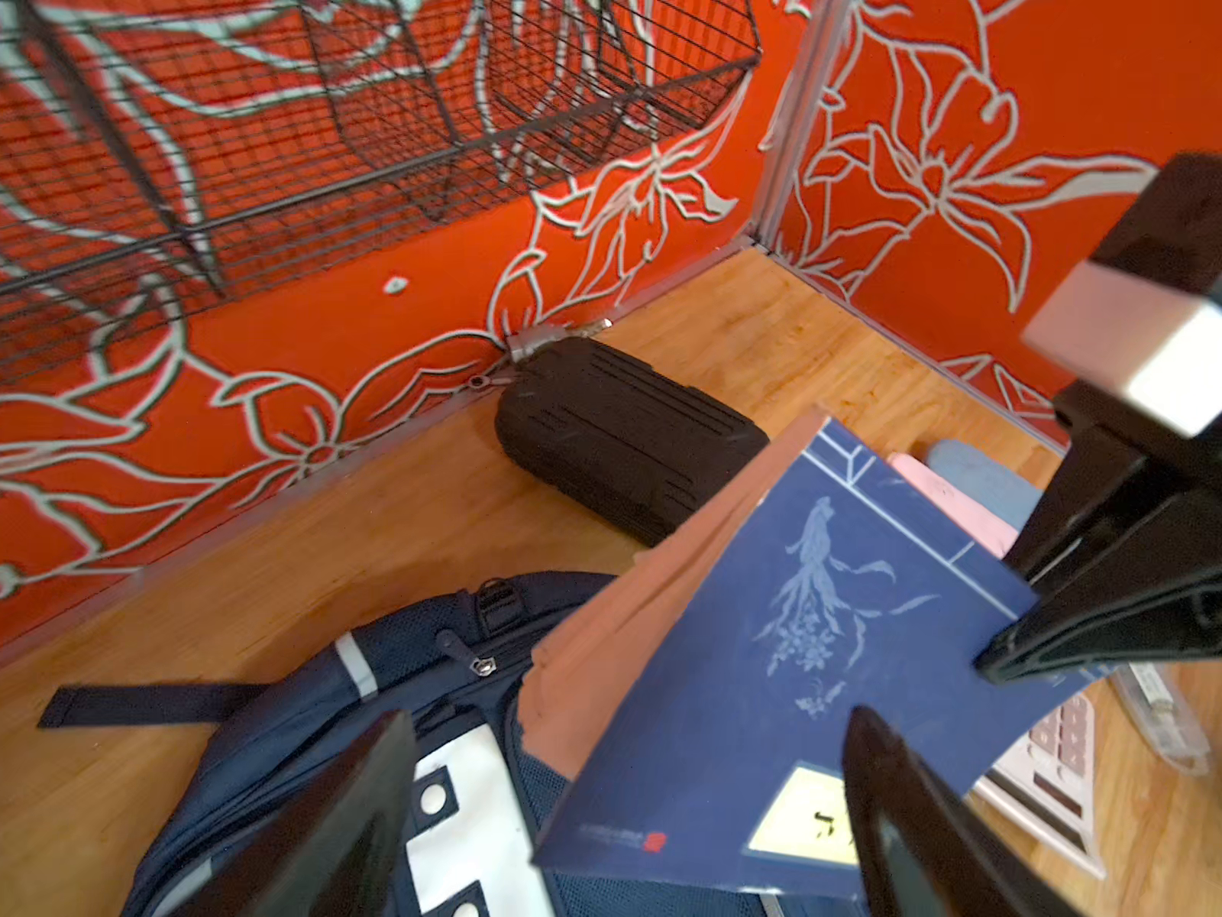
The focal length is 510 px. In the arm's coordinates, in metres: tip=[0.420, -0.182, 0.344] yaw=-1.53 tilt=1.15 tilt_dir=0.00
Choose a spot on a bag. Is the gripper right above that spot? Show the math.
Bag: pixel (438, 660)
Going straight down, the gripper lands at: (603, 780)
Offset right in the image ~ -0.101 m
Offset up in the image ~ 0.096 m
Image right, in the arm's axes = (cos(yaw), sin(yaw)) = (cos(-1.53), sin(-1.53)) = (0.041, -0.999)
Image up, in the arm's axes = (-sin(yaw), cos(yaw)) = (0.999, 0.041)
Move = offset right * image right + offset up * image up = -0.101 * (0.041, -0.999) + 0.096 * (0.999, 0.041) = (0.092, 0.105) m
Target = tip + move = (0.420, -0.182) + (0.092, 0.105) = (0.512, -0.077) m
Length of the move = sqrt(0.092**2 + 0.105**2) = 0.140 m
Lined up (within 0.02 m)? 0.140 >= 0.02, so no
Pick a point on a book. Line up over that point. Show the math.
Book: pixel (820, 597)
Going straight down, the gripper lands at: (603, 780)
Offset right in the image ~ 0.057 m
Offset up in the image ~ 0.037 m
Image right, in the arm's axes = (cos(yaw), sin(yaw)) = (cos(-1.53), sin(-1.53)) = (0.041, -0.999)
Image up, in the arm's axes = (-sin(yaw), cos(yaw)) = (0.999, 0.041)
Move = offset right * image right + offset up * image up = 0.057 * (0.041, -0.999) + 0.037 * (0.999, 0.041) = (0.039, -0.055) m
Target = tip + move = (0.420, -0.182) + (0.039, -0.055) = (0.459, -0.237) m
Length of the move = sqrt(0.039**2 + (-0.055)**2) = 0.067 m
Lined up to begin with (within 0.02 m)? 0.067 >= 0.02, so no
